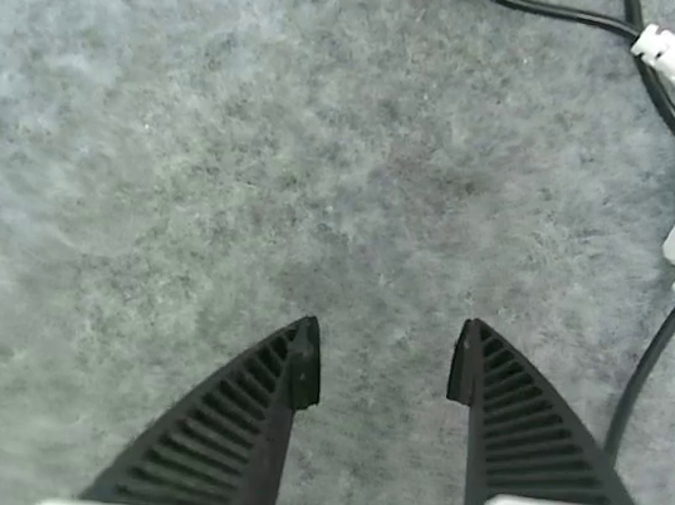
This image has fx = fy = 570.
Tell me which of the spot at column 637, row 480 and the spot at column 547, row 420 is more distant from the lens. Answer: the spot at column 637, row 480
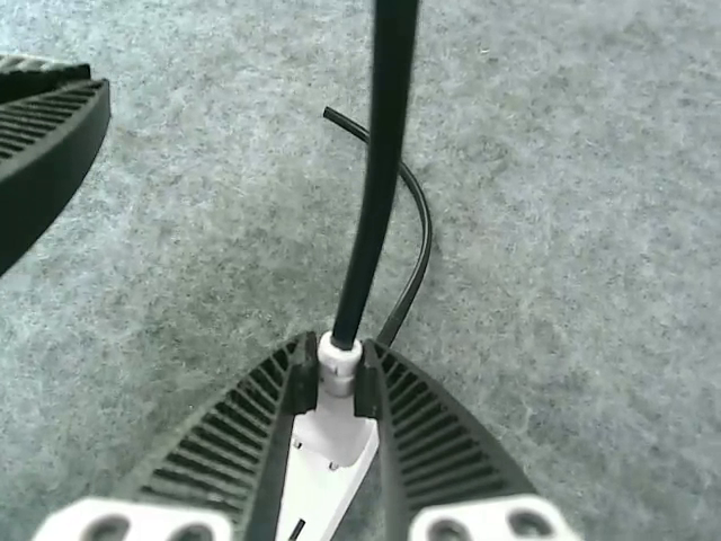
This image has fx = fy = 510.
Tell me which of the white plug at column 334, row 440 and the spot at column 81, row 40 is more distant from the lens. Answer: the spot at column 81, row 40
